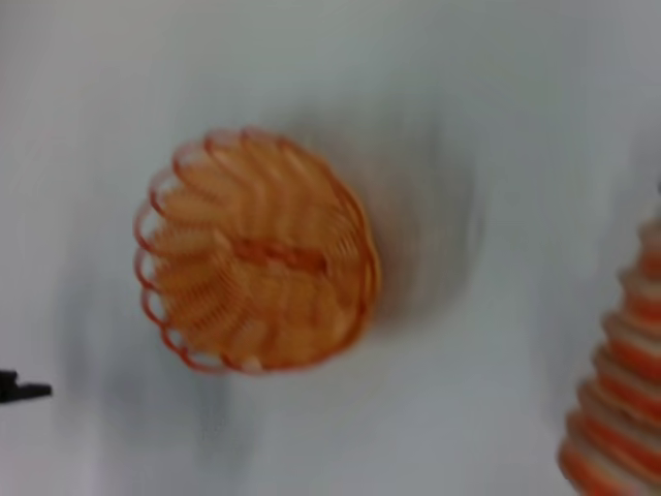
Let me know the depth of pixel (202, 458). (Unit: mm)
432
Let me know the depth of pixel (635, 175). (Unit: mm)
255
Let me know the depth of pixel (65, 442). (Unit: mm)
557
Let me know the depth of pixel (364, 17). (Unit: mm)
351
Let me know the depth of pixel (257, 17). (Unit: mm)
411
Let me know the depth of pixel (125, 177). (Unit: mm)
510
